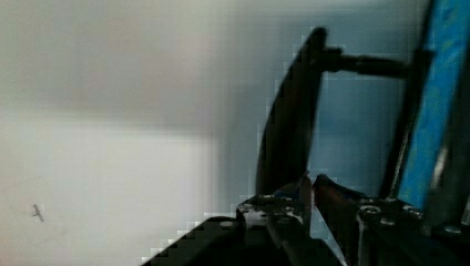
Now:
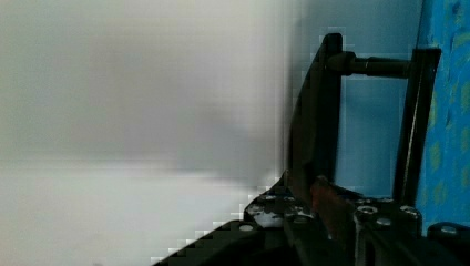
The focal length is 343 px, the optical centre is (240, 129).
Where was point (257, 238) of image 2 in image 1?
on the gripper
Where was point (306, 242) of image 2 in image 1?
on the gripper
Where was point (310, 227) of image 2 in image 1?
on the gripper
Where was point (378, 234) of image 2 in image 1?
on the gripper
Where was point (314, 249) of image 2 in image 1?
on the gripper
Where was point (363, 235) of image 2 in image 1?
on the gripper
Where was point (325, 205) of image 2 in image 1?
on the gripper
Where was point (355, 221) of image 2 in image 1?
on the gripper
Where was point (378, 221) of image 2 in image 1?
on the gripper
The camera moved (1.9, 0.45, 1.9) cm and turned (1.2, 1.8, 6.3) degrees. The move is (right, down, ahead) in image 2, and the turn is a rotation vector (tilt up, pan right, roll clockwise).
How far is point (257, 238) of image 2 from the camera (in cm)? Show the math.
Same point in image 1: it moves with the camera, so can't triangulate
Estimated depth ≈ 10.3 cm
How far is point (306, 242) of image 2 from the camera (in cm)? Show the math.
Same point in image 1: it moves with the camera, so can't triangulate
Estimated depth ≈ 9.2 cm
